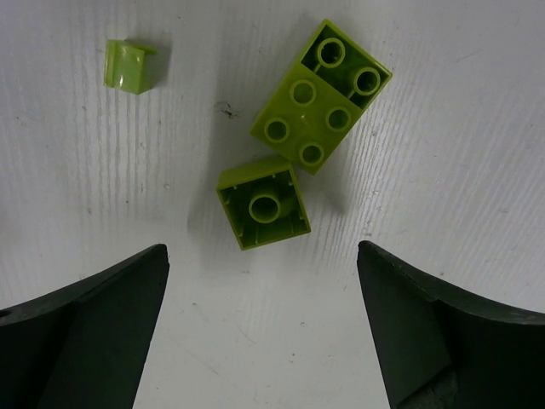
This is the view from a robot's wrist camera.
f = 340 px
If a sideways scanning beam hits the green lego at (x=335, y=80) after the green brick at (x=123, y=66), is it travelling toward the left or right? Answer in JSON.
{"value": "right"}
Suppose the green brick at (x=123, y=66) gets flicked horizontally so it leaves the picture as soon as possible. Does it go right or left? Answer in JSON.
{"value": "left"}
